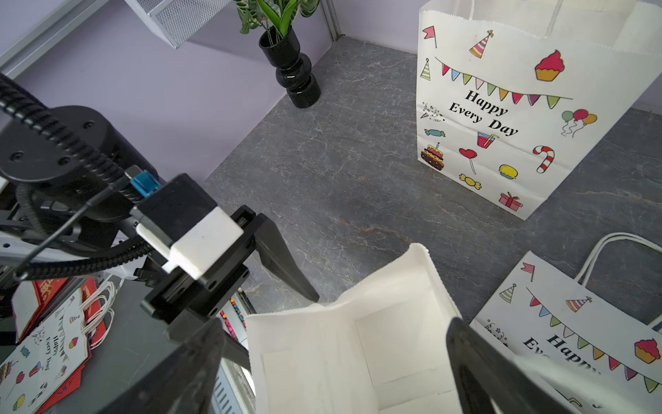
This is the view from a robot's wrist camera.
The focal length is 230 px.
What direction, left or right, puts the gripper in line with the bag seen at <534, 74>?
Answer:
right
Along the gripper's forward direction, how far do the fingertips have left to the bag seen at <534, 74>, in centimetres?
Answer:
About 18.5 centimetres along the axis.
